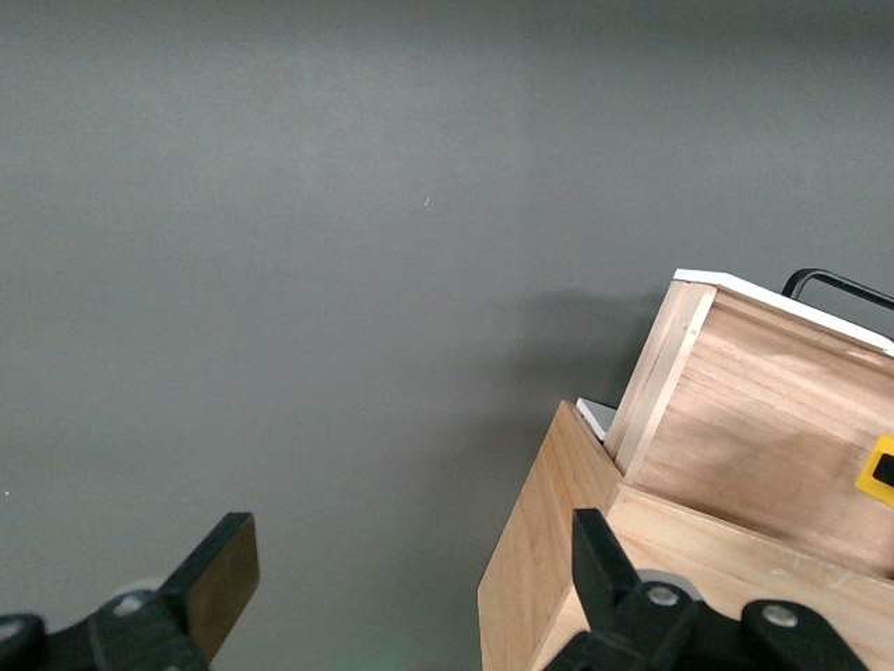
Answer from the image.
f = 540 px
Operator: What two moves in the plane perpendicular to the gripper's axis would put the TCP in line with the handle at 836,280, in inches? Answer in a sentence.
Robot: It's 12.2 in to the right and 3.4 in up in the gripper's frame.
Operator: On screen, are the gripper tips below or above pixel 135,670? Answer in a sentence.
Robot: In the image, the gripper tips are above pixel 135,670.
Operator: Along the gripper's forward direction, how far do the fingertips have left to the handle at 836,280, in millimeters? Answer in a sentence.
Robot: Only counting the approach direction, the handle at 836,280 is forward of the fingertip plane by 263 mm.
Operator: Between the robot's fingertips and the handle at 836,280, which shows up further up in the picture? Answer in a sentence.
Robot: The handle at 836,280 is further up in the picture.
